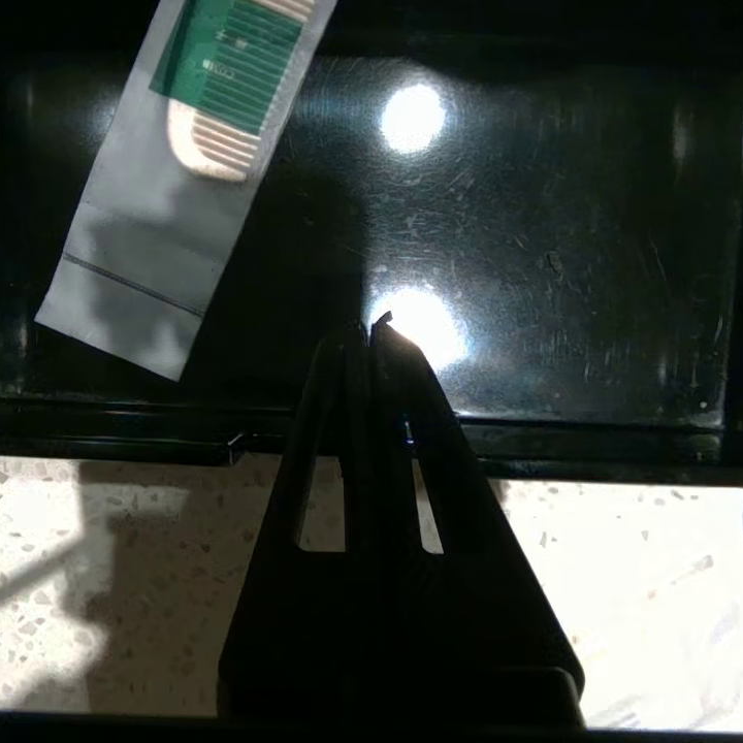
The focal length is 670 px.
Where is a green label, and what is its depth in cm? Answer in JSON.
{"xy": [225, 58], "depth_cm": 16.5}
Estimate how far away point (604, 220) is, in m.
0.170
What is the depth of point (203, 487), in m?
0.187
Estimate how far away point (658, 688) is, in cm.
18.3
